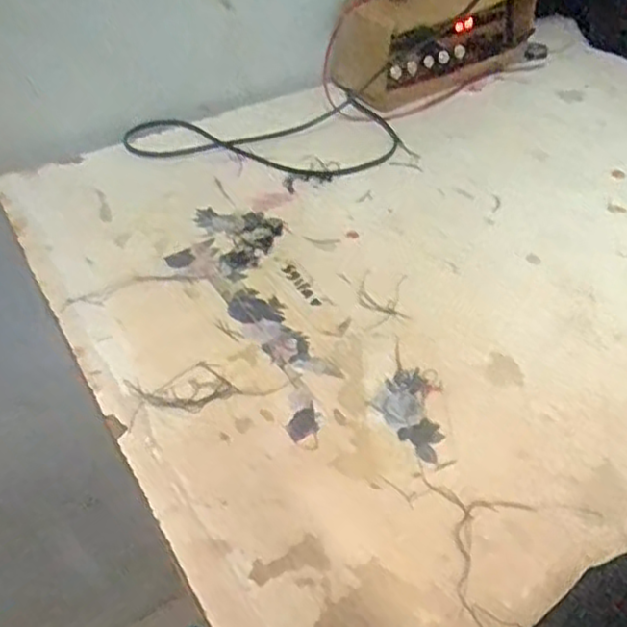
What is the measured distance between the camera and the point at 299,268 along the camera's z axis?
0.49 m

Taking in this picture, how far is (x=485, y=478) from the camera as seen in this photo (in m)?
0.37

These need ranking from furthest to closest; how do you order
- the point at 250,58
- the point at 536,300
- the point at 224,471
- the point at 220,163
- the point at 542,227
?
the point at 250,58 → the point at 220,163 → the point at 542,227 → the point at 536,300 → the point at 224,471

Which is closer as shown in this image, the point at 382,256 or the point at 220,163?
the point at 382,256

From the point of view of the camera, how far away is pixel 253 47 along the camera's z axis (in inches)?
25.24

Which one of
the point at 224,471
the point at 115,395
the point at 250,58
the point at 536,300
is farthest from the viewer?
the point at 250,58

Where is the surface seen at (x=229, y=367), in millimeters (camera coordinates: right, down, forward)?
(-50, 32, 430)

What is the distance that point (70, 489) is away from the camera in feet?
2.96

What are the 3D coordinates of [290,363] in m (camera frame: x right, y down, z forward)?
(-0.014, 0.030, 0.432)

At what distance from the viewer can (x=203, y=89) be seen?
0.64 metres

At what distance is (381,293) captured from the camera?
47.0 centimetres

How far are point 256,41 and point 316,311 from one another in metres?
0.30

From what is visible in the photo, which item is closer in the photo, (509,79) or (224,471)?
(224,471)

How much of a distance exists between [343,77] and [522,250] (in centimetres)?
24.3

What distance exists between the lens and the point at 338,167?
567 millimetres

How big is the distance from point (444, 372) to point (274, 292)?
0.409 feet

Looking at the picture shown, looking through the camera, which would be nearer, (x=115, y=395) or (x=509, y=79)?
(x=115, y=395)

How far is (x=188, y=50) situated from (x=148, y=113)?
0.06 meters

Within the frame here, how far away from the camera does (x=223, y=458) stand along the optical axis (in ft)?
1.26

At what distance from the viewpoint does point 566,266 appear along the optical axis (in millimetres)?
489

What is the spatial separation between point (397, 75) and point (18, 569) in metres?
0.75

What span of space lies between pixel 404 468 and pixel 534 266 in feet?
0.61

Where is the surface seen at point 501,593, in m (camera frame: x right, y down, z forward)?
(0.084, 0.125, 0.329)
